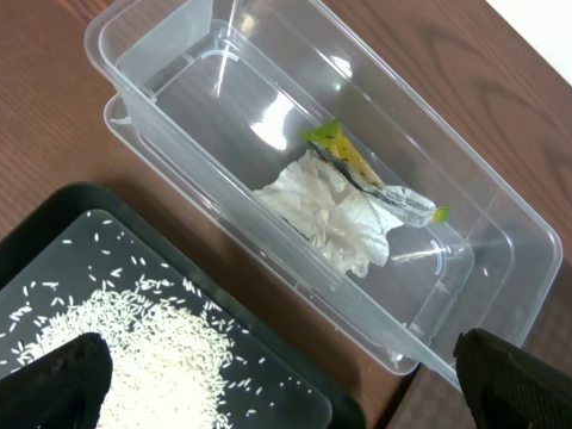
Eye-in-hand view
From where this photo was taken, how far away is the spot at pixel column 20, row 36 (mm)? About 298 mm from the camera.
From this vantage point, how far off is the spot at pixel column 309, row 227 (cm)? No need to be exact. It's 30 cm away.
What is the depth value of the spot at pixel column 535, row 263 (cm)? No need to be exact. Its depth is about 28 cm.
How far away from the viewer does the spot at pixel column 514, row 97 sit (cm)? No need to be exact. About 43 cm from the camera.
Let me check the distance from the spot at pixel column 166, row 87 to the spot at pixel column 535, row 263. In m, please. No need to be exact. It's about 0.31 m.
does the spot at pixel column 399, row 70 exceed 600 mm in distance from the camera No
